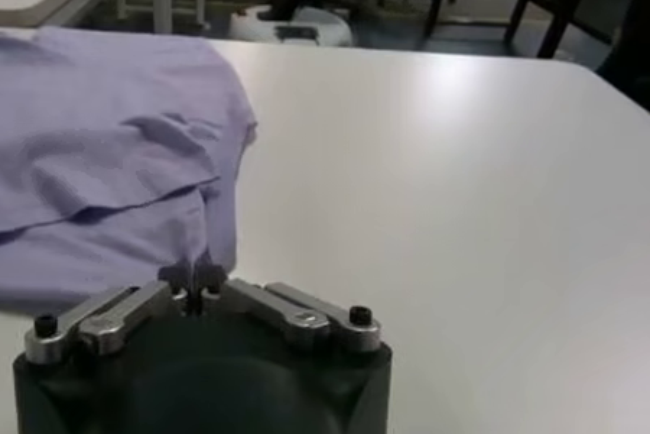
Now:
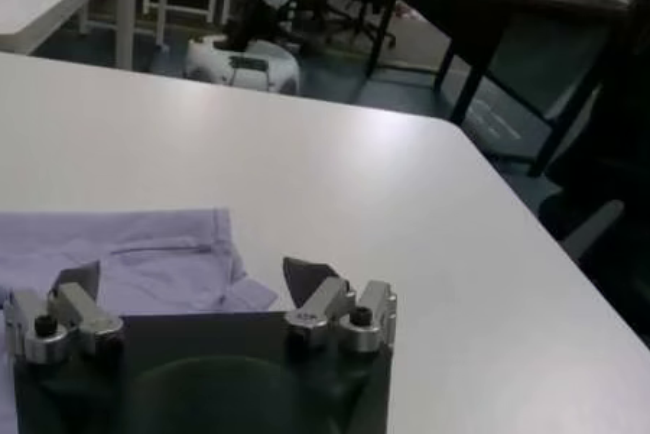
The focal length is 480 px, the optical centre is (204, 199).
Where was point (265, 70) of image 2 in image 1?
[314, 37]
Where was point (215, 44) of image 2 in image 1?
[259, 15]
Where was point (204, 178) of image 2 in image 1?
[254, 153]
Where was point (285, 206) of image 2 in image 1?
[365, 182]
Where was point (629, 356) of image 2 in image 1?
out of view
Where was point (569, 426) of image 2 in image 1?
out of view
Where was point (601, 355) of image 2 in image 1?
out of view
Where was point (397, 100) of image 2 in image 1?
hidden
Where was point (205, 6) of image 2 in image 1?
out of view
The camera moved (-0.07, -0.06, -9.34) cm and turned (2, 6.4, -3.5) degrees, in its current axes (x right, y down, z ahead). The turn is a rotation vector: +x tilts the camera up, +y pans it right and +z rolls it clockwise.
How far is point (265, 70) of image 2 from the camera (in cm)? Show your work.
In image 1: (314, 37)
Lens distortion: small
With the camera's turn undone = (314, 37) rotated by (-2, -6.4, 3.5) degrees = (267, 64)
Shift in y = 64 - 70 = -6 px, too small to triangulate
Depth by eye ≈ 220.5 cm
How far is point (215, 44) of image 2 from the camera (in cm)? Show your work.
In image 1: (259, 15)
Lens distortion: small
With the camera's turn undone = (259, 15) rotated by (-2, -6.4, 3.5) degrees = (215, 37)
Shift in y = 37 - 44 = -7 px, too small to triangulate
Depth by eye ≈ 236.7 cm
